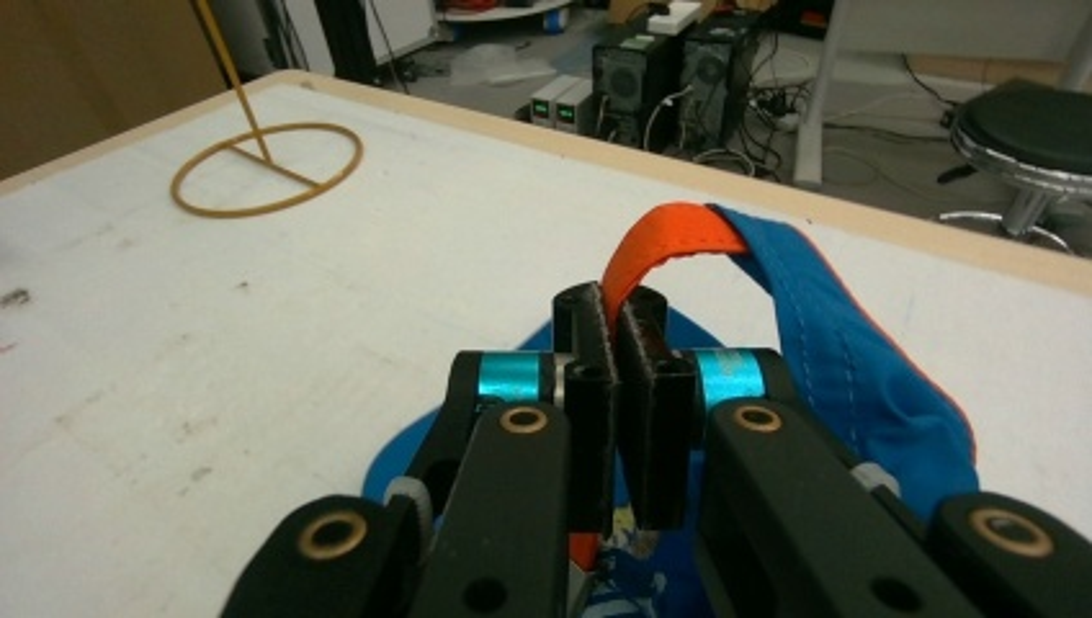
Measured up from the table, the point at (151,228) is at 0.0 centimetres.
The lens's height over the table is 22.4 centimetres.
